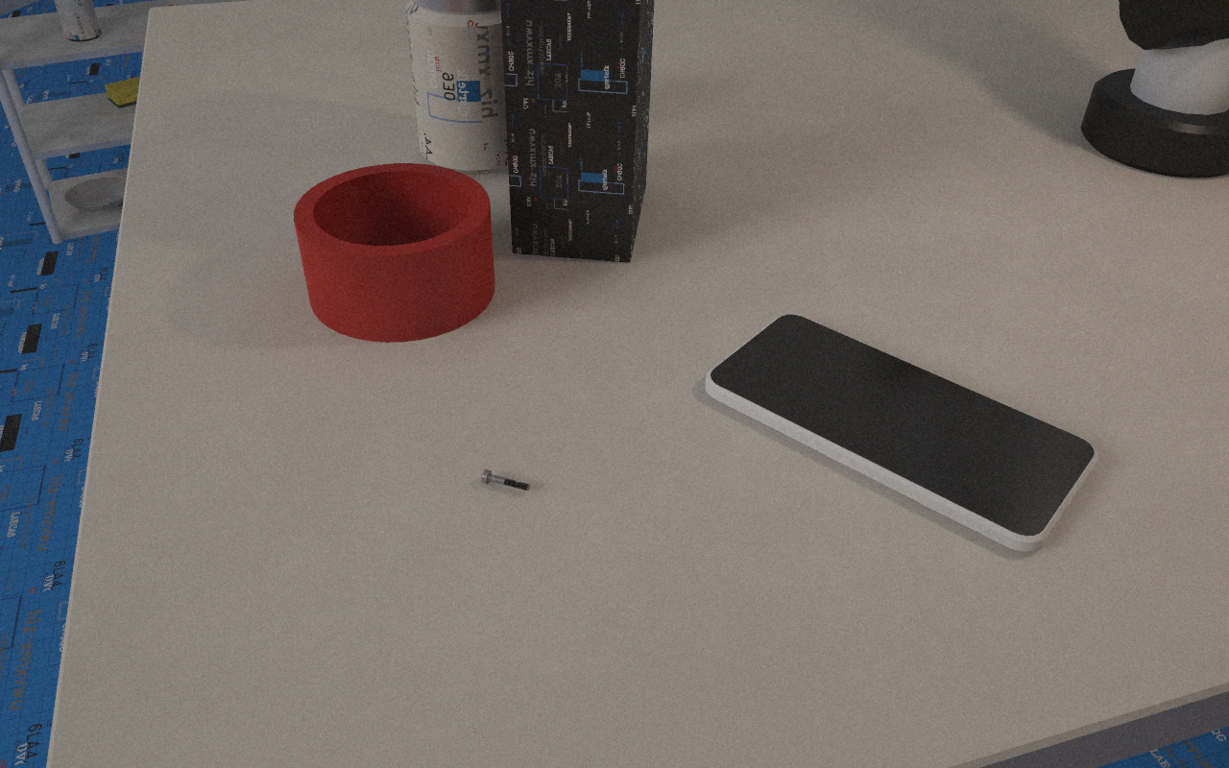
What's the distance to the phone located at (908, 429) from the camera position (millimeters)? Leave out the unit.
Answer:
428
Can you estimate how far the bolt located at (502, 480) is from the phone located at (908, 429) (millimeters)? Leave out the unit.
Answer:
173
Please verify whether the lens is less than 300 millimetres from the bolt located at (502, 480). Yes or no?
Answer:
no
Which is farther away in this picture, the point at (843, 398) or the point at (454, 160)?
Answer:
point at (454, 160)
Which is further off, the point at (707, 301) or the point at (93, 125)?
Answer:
point at (93, 125)
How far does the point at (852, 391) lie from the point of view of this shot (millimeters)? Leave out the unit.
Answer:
448
